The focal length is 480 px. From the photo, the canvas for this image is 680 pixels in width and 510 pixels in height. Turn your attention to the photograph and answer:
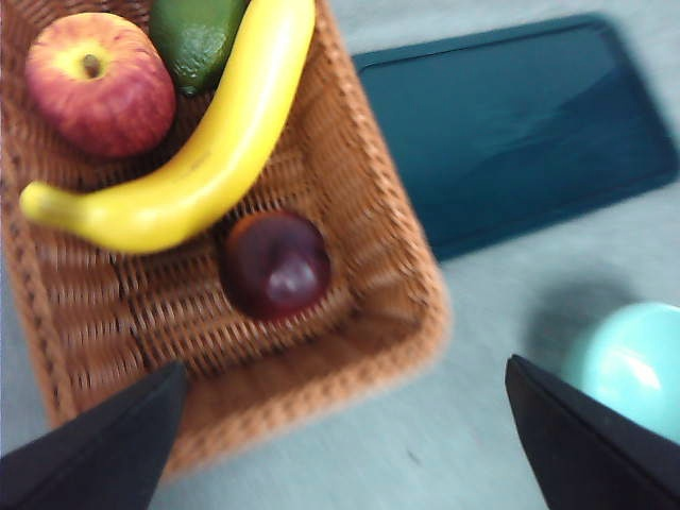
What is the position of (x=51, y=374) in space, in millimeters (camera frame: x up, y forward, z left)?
(-53, 214, 131)

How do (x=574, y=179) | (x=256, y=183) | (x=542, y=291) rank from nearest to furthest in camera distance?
(x=256, y=183) < (x=542, y=291) < (x=574, y=179)

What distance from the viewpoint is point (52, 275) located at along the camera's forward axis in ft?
0.752

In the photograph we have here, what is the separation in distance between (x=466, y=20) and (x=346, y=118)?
0.184 m

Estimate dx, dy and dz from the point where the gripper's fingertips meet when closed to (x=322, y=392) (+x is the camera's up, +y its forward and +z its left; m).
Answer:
(-0.037, 0.111, 0.013)

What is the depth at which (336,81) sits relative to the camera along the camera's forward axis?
11.27 inches

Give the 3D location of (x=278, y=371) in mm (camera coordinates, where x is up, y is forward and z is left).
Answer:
(-63, 263, 38)

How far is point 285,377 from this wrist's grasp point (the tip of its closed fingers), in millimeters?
138

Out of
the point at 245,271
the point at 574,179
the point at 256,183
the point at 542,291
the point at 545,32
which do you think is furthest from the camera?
the point at 545,32

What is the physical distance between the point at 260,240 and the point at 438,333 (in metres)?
0.105

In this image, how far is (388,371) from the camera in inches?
9.70

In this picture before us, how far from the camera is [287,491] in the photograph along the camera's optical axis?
0.280 meters

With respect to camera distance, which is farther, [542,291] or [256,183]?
[542,291]

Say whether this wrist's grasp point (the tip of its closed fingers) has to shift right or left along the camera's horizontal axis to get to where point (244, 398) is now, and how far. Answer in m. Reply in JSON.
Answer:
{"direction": "left", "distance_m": 0.052}

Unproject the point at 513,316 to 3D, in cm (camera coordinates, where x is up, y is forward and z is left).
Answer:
(-4.2, 34.0, -11.6)

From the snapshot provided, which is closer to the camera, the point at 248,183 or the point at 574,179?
the point at 248,183

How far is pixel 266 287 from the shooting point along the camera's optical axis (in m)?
0.240

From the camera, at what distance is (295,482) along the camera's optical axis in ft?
0.926

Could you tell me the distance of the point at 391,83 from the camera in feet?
1.187

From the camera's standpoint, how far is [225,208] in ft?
0.896

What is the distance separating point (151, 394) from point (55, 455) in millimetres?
25

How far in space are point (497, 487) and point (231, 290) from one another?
0.209m

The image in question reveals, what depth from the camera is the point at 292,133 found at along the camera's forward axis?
1.068ft

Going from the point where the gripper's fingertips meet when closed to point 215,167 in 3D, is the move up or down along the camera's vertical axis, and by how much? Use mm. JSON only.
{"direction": "up", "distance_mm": 78}

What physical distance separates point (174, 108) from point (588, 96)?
0.326 metres

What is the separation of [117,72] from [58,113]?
0.034m

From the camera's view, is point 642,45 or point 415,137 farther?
point 642,45
